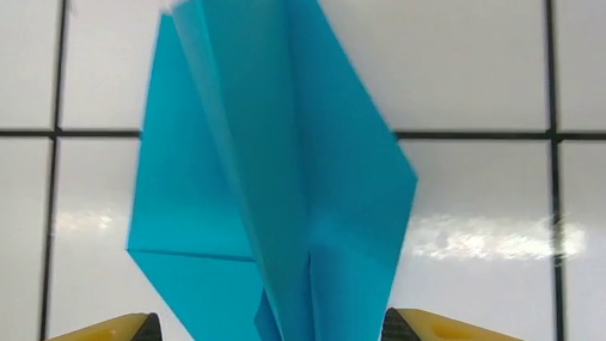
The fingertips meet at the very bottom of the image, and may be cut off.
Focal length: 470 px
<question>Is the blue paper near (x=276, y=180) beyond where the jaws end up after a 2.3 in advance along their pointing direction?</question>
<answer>yes</answer>
